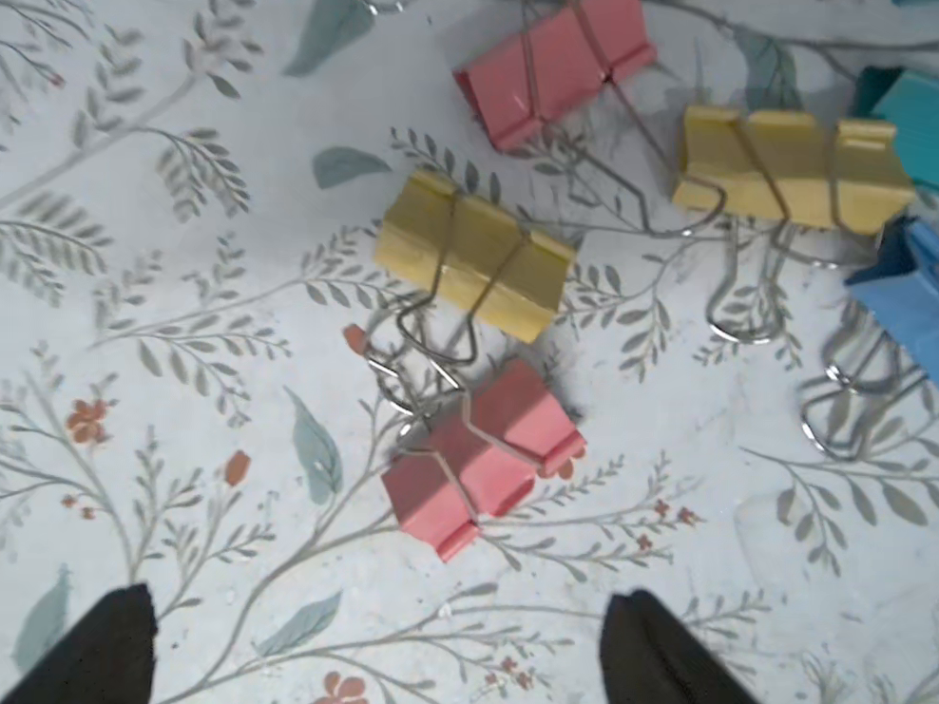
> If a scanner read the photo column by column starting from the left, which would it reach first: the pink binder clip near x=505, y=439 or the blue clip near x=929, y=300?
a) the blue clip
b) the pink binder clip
b
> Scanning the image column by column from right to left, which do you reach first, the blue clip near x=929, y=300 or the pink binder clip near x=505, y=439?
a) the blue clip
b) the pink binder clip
a
